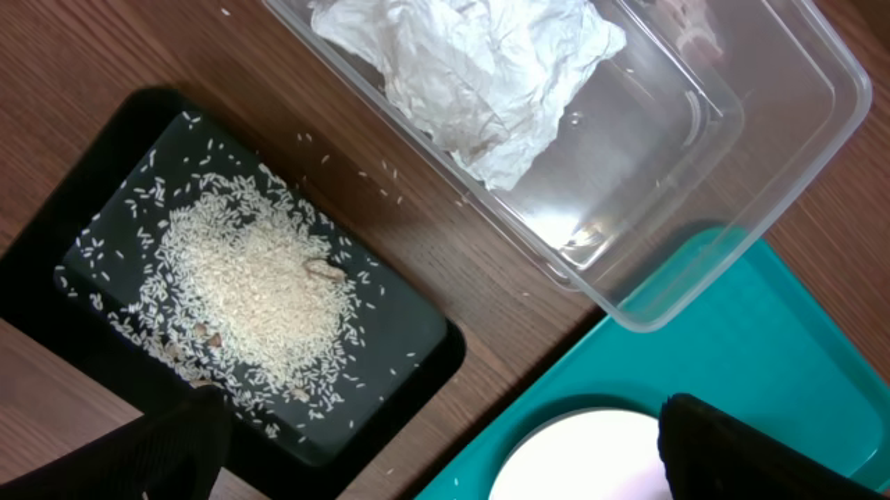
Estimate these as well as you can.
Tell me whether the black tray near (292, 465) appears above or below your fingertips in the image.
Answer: below
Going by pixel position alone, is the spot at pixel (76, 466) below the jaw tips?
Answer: yes
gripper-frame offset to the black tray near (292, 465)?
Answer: left: 4.9 inches; down: 9.6 inches; forward: 7.0 inches
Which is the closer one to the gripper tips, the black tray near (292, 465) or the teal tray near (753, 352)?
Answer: black tray
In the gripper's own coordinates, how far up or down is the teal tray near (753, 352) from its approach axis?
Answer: down: 6.7 inches
